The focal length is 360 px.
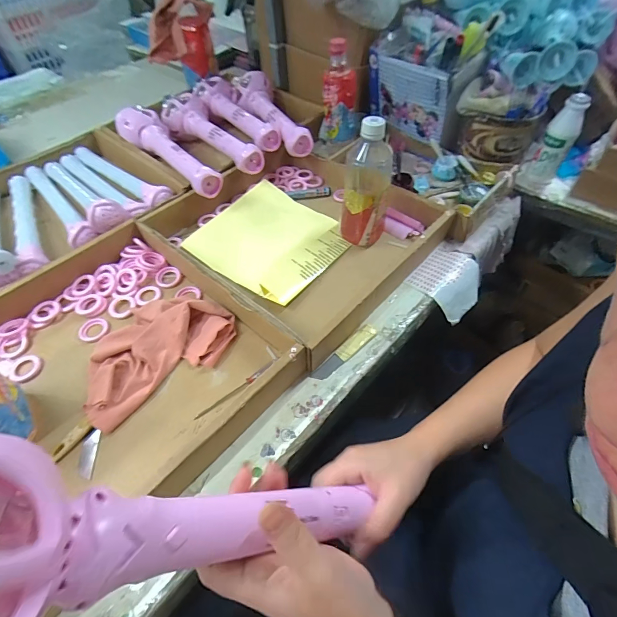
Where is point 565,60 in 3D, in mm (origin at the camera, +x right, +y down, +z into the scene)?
(394, -381, 556)

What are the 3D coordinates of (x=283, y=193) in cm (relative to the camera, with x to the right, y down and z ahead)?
(-4.7, -21.2, 66.6)

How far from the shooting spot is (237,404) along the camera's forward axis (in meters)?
0.375

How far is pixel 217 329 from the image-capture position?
18.83 inches

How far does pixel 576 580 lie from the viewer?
7.64 inches

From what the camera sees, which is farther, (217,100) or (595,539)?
(217,100)

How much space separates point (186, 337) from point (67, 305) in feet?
0.654

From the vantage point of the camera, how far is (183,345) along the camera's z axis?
0.474 metres

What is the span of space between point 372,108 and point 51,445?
0.807 metres

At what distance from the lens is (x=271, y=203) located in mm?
644

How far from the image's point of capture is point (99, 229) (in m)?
0.567

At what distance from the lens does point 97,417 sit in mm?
412

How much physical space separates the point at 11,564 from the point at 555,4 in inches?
36.71

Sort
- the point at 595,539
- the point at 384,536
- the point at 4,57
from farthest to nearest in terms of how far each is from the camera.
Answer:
the point at 4,57 > the point at 384,536 > the point at 595,539

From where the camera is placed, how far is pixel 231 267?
22.62 inches

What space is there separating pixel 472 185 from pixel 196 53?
2.310 feet

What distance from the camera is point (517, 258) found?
88.5 centimetres

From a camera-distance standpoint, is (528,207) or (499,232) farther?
(528,207)

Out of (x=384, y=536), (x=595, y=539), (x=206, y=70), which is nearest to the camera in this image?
(x=595, y=539)

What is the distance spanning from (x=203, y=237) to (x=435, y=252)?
0.382m

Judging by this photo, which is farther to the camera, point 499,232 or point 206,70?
point 206,70

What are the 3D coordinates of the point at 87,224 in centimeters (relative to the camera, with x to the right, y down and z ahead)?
(-34.2, -13.0, 56.0)

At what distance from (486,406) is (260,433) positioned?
243 mm
